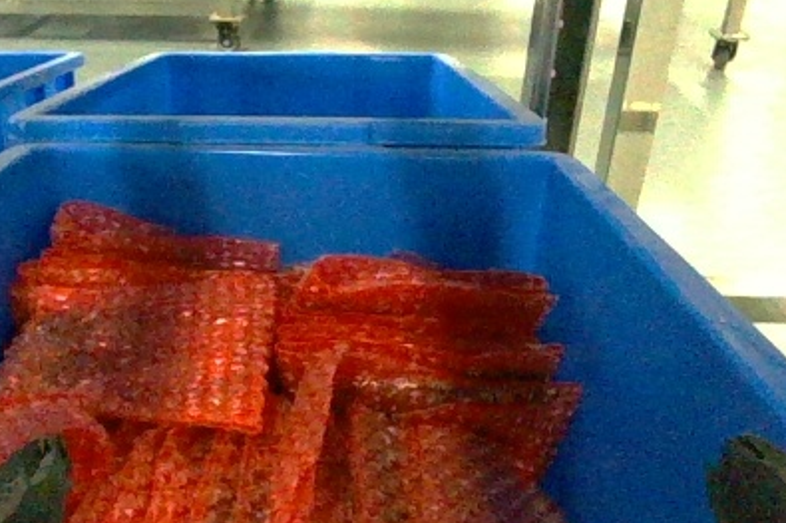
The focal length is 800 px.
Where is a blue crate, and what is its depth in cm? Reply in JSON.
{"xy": [174, 98], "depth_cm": 92.1}
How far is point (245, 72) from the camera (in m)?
0.946
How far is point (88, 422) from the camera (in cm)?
32.4
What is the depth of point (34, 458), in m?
0.090
